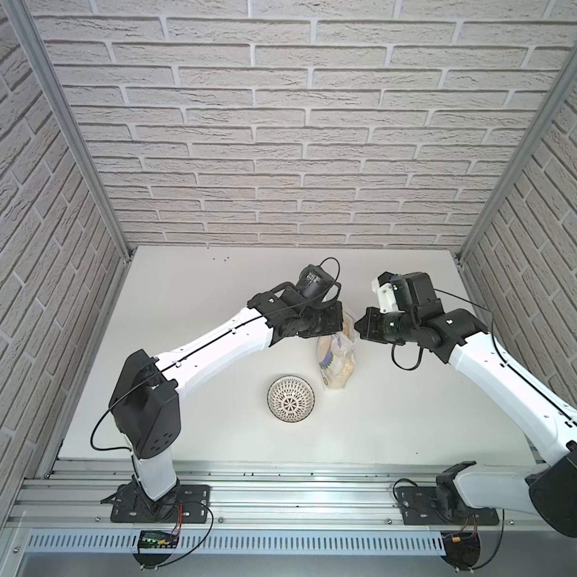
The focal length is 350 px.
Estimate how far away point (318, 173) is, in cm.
102.4
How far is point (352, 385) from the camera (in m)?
0.916
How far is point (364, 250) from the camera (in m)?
1.238
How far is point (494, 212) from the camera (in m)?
1.097
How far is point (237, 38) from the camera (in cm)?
76.8
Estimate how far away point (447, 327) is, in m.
0.551
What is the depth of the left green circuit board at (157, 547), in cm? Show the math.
Opposite edges: (139, 547), (175, 547)
Physical span ≈ 7.2 cm
Apparent span = 175 - 139 = 36 px
Depth = focal length · physical span / apparent span = 350 · 7.2 / 36 = 70.0 cm
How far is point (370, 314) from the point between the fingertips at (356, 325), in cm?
11.1
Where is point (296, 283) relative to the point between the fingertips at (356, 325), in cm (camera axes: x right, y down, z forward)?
-14.5, -9.5, -15.9
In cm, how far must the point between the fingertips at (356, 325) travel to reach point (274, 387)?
25.2
